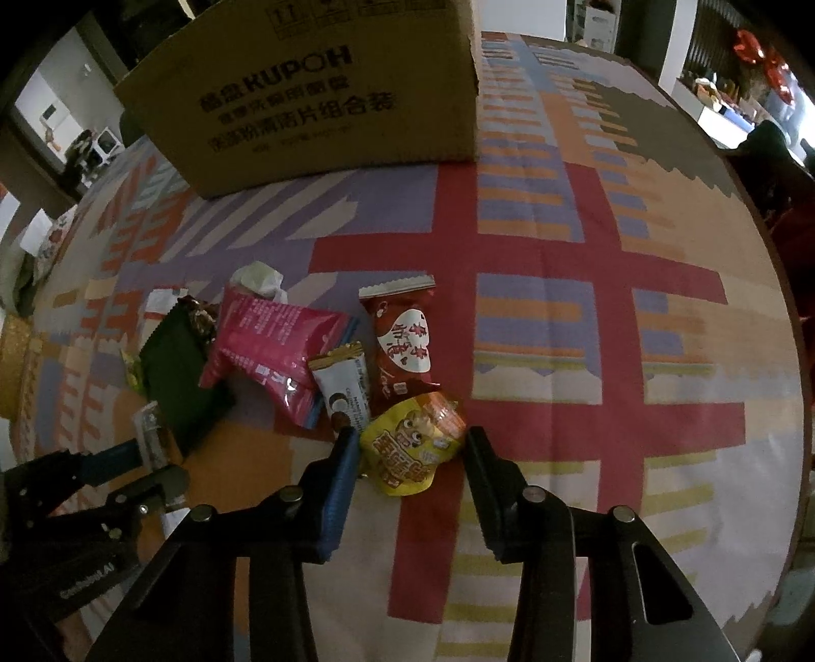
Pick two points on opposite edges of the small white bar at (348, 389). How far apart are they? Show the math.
Physical size ≈ 2.2 cm
Edge pixels: (323, 400), (369, 382)
Size in pixels = √((369 - 323)² + (400 - 382)²) = 49 px
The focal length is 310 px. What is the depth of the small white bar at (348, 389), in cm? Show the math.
Depth = focal length · physical size / size in pixels = 310 · 2.2 / 49 = 13.9 cm
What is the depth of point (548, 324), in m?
0.138
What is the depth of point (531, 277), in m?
0.147
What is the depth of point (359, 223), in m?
0.173
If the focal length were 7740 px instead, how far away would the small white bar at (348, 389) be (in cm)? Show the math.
Depth = focal length · physical size / size in pixels = 7740 · 2.2 / 49 = 347.5 cm
